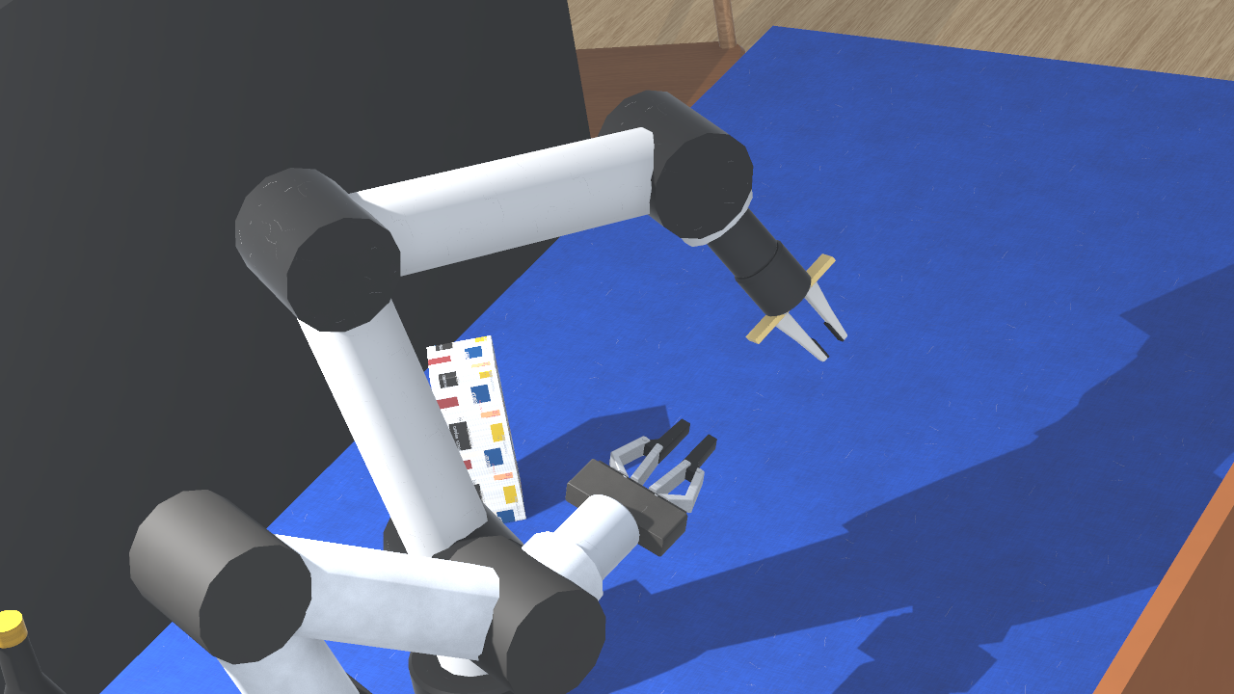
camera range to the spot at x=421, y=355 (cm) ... 377
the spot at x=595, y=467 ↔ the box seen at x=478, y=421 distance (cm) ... 35
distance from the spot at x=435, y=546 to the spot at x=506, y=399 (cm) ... 56
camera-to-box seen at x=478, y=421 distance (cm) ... 283
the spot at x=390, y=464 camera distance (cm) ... 250
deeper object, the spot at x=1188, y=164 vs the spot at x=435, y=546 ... spot at x=1188, y=164
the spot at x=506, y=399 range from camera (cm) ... 310
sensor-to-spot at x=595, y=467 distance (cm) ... 250
